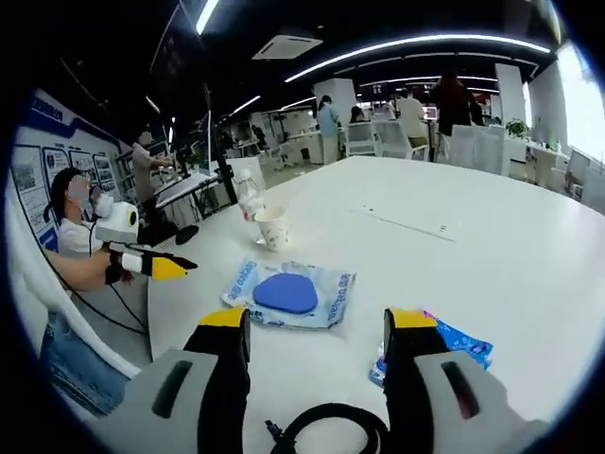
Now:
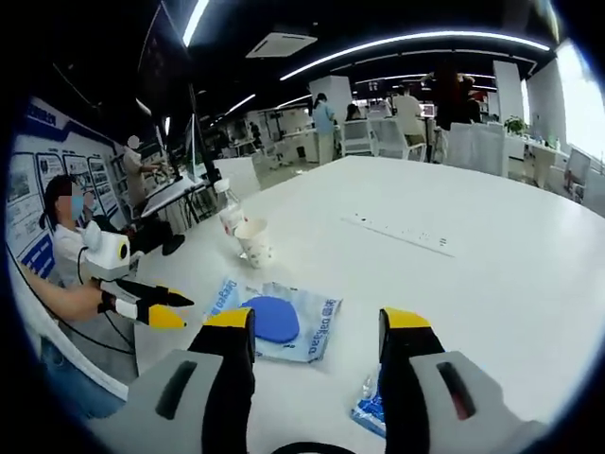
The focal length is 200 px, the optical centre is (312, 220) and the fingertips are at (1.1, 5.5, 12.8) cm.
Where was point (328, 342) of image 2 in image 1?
[346, 309]
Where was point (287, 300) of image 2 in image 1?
[306, 275]
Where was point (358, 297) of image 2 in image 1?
[369, 273]
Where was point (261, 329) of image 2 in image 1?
[280, 303]
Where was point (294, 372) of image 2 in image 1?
[313, 338]
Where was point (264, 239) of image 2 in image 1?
[282, 223]
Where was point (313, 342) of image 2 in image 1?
[332, 309]
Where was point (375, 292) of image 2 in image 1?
[384, 269]
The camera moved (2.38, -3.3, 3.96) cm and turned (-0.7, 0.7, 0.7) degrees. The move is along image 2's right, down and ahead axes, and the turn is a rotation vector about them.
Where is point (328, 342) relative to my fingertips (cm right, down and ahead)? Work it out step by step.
Match in image 1: (346, 309)
Lens distortion: too large to triangulate
Estimated depth ~ 22.6 cm
Right of the camera ~ 2.1 cm
Down from the camera ~ 16.0 cm
From the fingertips = (right, down, depth) - fingertips = (2.1, 16.0, 22.6) - (1.1, 5.5, 12.8) = (1.0, 10.5, 9.8) cm
Is that point where the fingertips would close? no
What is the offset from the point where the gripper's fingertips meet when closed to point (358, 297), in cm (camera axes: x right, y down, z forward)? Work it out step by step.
Match in image 1: (369, 273)
Lens distortion: too large to triangulate
Estimated depth ~ 28.3 cm
Right of the camera ~ 7.0 cm
Down from the camera ~ 11.7 cm
From the fingertips = (right, down, depth) - fingertips = (7.0, 11.7, 28.3) - (1.1, 5.5, 12.8) = (5.9, 6.2, 15.5) cm
Is that point where the fingertips would close? no
